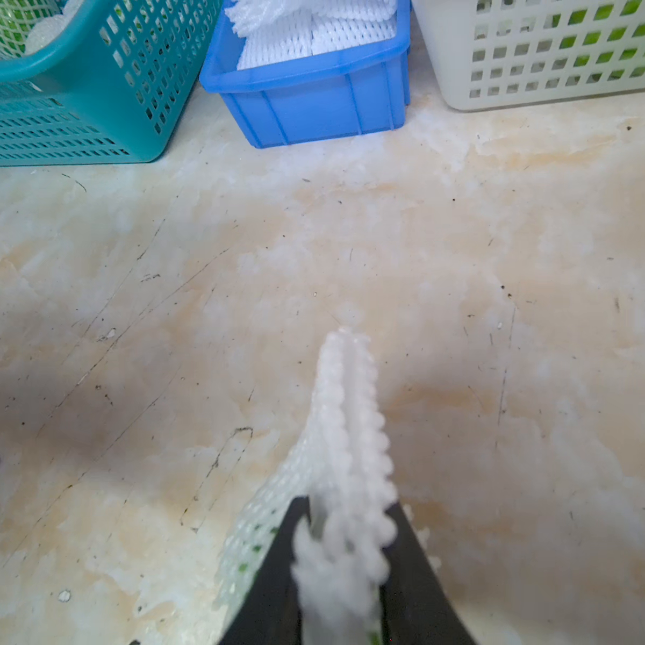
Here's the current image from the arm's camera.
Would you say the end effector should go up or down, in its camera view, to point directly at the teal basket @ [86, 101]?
up
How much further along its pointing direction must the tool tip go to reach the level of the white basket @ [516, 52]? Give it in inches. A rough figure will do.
7
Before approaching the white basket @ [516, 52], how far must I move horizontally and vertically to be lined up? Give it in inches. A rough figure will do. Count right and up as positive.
(4, 5)
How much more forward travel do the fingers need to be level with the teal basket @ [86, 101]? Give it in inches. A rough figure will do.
8
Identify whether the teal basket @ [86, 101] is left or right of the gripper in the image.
left
